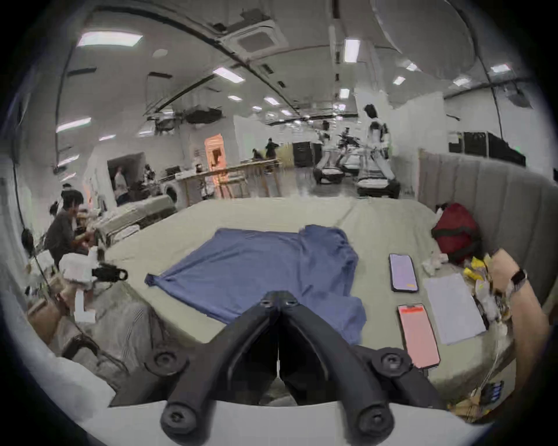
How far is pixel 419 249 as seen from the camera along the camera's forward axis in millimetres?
451

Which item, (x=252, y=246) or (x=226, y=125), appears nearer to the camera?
(x=252, y=246)

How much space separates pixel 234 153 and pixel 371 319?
7876 millimetres

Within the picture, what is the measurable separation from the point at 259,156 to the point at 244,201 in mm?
5971

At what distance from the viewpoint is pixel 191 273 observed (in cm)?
49.7

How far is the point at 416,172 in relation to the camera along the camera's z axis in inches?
88.44

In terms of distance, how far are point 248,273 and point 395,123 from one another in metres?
4.154

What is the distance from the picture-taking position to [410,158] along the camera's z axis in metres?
2.363

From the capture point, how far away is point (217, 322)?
32.9 centimetres

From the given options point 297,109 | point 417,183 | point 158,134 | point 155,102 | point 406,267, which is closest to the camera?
point 406,267

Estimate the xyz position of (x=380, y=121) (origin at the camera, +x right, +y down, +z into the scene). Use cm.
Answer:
(148.1, -148.8, 181.0)

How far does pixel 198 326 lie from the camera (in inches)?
12.40

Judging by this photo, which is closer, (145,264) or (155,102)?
(145,264)

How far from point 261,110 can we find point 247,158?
2.766 m

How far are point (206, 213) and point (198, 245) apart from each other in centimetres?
55.1

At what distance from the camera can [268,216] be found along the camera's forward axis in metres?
0.964

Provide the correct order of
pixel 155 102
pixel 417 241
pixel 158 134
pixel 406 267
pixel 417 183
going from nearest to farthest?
pixel 406 267 → pixel 417 241 → pixel 417 183 → pixel 155 102 → pixel 158 134

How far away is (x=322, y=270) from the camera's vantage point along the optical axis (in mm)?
443

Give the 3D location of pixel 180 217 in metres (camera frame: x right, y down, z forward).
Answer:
(-0.820, -0.052, 1.221)

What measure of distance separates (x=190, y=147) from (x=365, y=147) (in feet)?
25.881

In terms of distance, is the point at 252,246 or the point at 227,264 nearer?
the point at 227,264

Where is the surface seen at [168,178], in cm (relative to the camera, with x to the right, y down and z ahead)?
(-212.6, -86.7, 263.2)

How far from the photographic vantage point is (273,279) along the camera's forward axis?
456 mm
